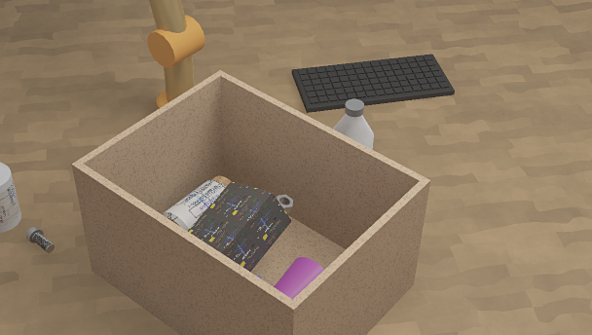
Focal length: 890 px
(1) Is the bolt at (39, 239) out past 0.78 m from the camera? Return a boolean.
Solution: True
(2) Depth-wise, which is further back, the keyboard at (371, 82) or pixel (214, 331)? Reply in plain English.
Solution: The keyboard at (371, 82) is further.
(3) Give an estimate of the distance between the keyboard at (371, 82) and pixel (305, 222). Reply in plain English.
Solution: That's roughly 0.41 m.
